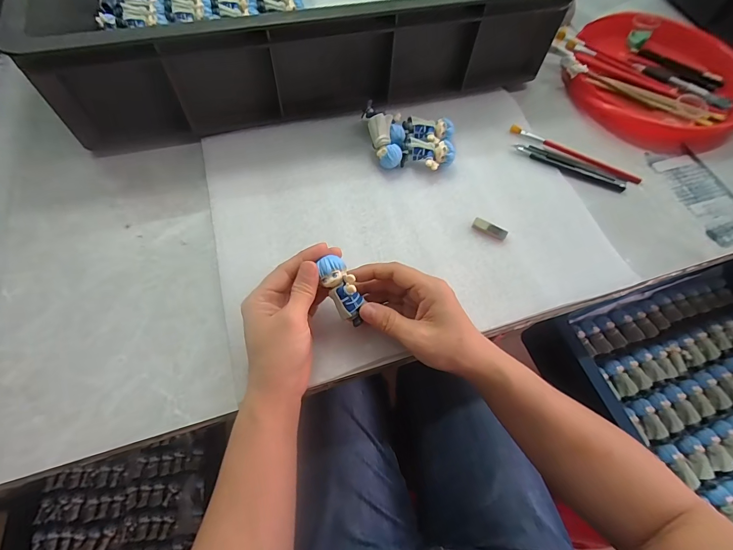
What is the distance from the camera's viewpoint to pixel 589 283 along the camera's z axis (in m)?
0.38

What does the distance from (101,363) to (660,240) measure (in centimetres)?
58.9

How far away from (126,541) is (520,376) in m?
0.99

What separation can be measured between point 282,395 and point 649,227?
1.470 ft

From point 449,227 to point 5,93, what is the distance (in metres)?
0.58

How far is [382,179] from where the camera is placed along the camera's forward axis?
0.42 meters

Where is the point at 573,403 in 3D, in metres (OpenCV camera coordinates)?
(0.170, 0.105, 0.300)

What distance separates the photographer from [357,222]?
1.292ft

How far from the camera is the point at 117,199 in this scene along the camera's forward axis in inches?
15.66

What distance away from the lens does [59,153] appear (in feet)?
1.39

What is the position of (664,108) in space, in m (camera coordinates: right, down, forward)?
(0.416, -0.232, 0.510)

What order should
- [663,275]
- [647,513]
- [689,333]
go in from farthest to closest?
[689,333] → [663,275] → [647,513]

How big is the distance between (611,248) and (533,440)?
232 millimetres

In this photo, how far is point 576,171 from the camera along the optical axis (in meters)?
0.45

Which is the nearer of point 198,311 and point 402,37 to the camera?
point 198,311

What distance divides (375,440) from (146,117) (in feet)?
1.54

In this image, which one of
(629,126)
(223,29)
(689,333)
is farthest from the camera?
(689,333)

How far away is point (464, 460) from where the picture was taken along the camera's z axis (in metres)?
0.46

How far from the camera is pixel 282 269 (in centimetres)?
29.4

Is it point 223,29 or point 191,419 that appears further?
point 223,29

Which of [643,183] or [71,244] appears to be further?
[643,183]

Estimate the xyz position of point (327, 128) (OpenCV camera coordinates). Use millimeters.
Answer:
(-48, -183, 456)

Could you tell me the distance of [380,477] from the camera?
44.5 centimetres
